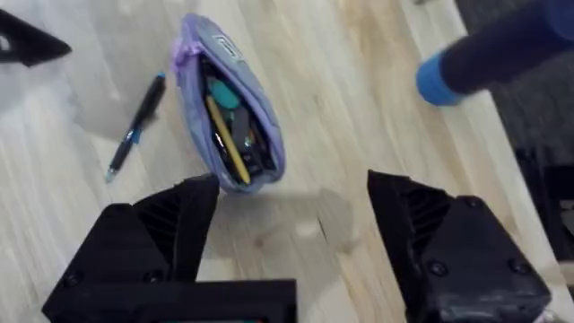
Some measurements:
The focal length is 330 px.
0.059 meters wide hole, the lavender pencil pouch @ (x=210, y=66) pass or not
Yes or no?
No.
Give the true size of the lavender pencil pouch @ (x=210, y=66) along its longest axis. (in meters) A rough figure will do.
0.20
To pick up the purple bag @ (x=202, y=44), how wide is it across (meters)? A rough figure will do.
0.08
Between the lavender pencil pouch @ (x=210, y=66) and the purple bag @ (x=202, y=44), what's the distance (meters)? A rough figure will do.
0.03
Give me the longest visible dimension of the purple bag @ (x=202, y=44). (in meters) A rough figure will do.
0.20
